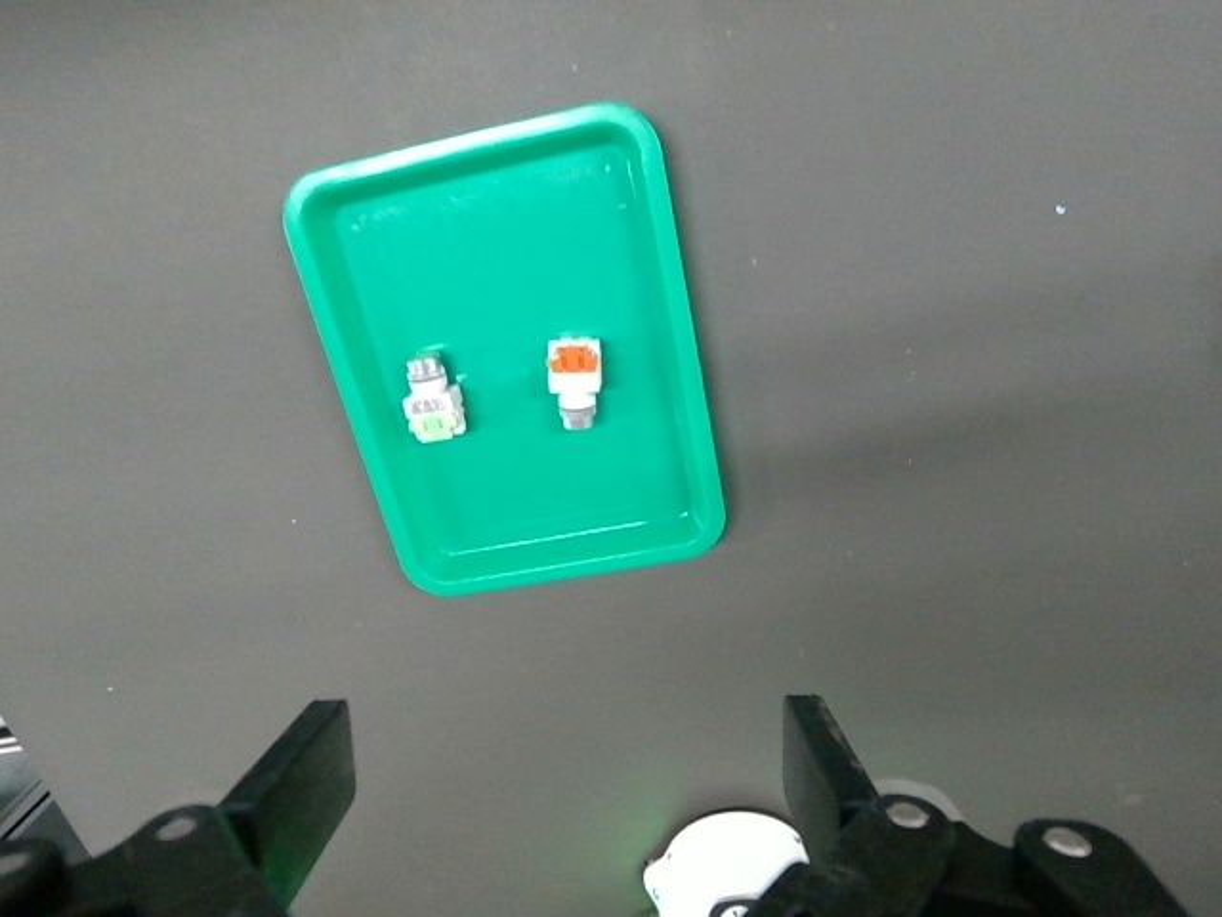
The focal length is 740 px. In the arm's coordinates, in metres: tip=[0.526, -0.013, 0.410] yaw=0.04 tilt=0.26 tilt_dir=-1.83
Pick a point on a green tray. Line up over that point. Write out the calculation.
Green tray: pixel (478, 247)
Spot straight below the gripper: (643, 367)
Error right in the picture ≈ -0.117 m
Error up in the picture ≈ 0.091 m
Picture right, in the arm's axes = (cos(yaw), sin(yaw)) = (cos(0.04), sin(0.04)) = (0.999, 0.040)
Picture up, in the arm's axes = (-sin(yaw), cos(yaw)) = (-0.040, 0.999)
Move = error right × picture right + error up × picture up = -0.117 × (0.999, 0.040) + 0.091 × (-0.040, 0.999) = (-0.121, 0.086) m
Goal = tip + move = (0.526, -0.013) + (-0.121, 0.086) = (0.405, 0.073) m
Length of the move = √((-0.121)² + 0.086²) = 0.148 m
Lined up before moving (within 0.02 m)? 0.148 ≥ 0.02, so no
